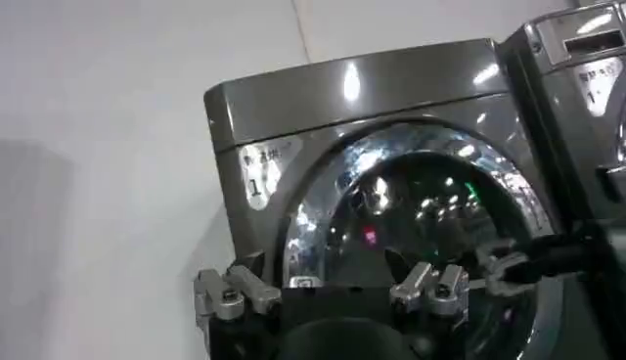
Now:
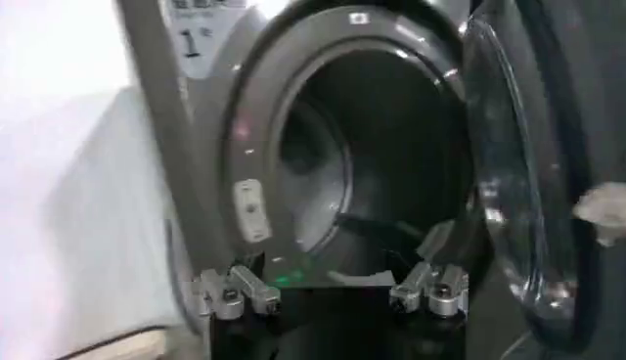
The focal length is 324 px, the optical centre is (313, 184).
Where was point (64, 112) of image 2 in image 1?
[194, 208]
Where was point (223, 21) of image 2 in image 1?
[277, 168]
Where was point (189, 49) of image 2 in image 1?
[254, 190]
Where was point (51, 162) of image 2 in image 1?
[184, 246]
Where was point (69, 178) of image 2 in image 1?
[195, 257]
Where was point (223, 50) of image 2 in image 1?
[276, 188]
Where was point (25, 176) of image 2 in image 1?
[169, 256]
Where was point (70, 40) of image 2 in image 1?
[201, 157]
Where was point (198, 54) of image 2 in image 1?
[259, 193]
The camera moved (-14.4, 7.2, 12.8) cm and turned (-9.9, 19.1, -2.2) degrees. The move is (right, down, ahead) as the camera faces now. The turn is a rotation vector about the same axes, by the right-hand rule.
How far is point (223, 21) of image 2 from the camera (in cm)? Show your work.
Same point in image 1: (277, 168)
Lens distortion: small
Without the rotation = (277, 168) rotated by (9.9, -19.1, 2.2) degrees = (158, 102)
Disparity in y = 102 - 21 = 81 px
Pixels from centre = 102 - 184 = -82 px
Depth = (focal length × move down - pixels from centre × move ahead) / disparity = (324 × 7.2 - (-82) × 12.8) / 81 = (2332.8 - (-1049.6)) / 81 = 3382.4 / 81 = 41.8 cm
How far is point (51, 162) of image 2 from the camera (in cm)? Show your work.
Same point in image 1: (184, 246)
Lens distortion: small
Without the rotation = (184, 246) rotated by (9.9, -19.1, 2.2) degrees = (36, 188)
Disparity in y = 188 - 162 = 26 px
Pixels from centre = 188 - 184 = 4 px
Depth = (focal length × move down - pixels from centre × move ahead) / disparity = (324 × 7.2 - 4 × 12.8) / 26 = (2332.8 - 51.2) / 26 = 2281.6 / 26 = 87.8 cm
